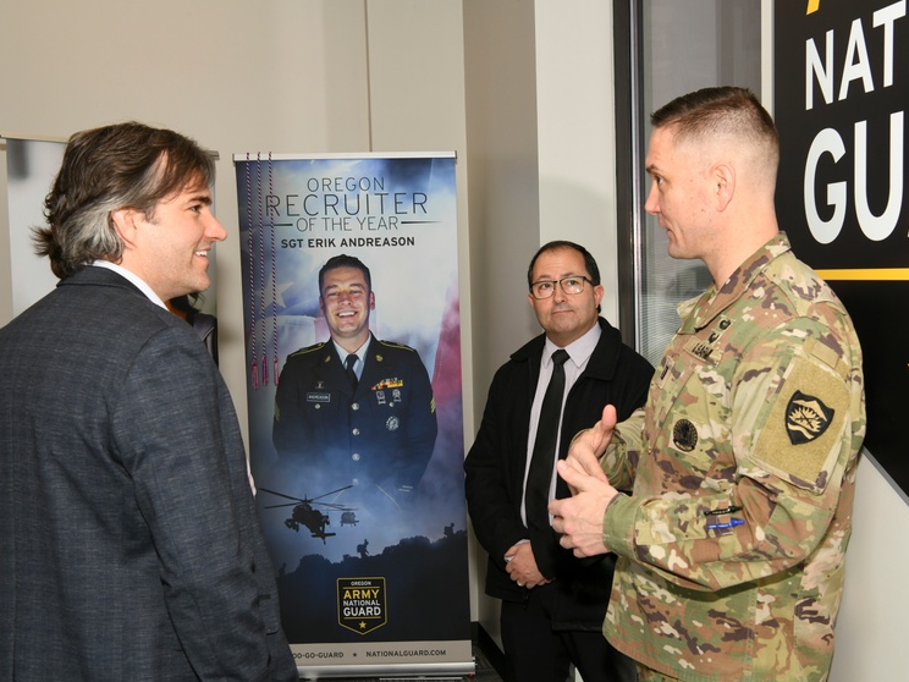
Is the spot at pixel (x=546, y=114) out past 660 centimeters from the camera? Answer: No
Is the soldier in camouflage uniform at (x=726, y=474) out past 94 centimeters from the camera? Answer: Yes
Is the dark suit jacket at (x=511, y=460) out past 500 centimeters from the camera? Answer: No
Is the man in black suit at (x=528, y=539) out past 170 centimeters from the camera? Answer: Yes
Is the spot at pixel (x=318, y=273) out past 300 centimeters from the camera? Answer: Yes
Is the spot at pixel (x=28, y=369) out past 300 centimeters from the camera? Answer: No
